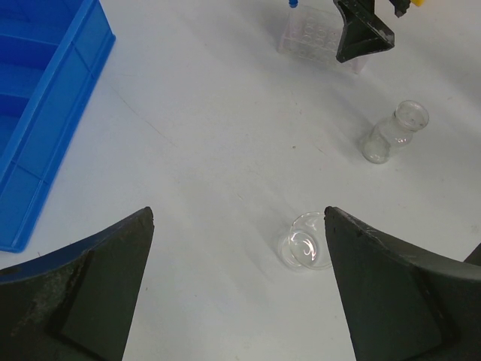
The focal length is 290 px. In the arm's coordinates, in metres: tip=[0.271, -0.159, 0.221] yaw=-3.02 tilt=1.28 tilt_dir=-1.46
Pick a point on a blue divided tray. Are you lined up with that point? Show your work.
Blue divided tray: at (43, 92)
Where the gripper would land, going straight down: (234, 268)
Offset right in the image ≈ -0.210 m
Offset up in the image ≈ 0.172 m
Image right, in the arm's axes = (cos(yaw), sin(yaw)) = (cos(-3.02), sin(-3.02)) = (-0.993, -0.121)
Image up, in the arm's axes = (-sin(yaw), cos(yaw)) = (0.121, -0.993)
Move = offset right × image right + offset up × image up = -0.210 × (-0.993, -0.121) + 0.172 × (0.121, -0.993) = (0.229, -0.145) m
New position = tip + move = (0.271, -0.159) + (0.229, -0.145) = (0.500, -0.304) m
Distance to move = √(0.229² + (-0.145)²) = 0.271 m
Lined up (within 0.02 m)? 0.271 ≥ 0.02, so no
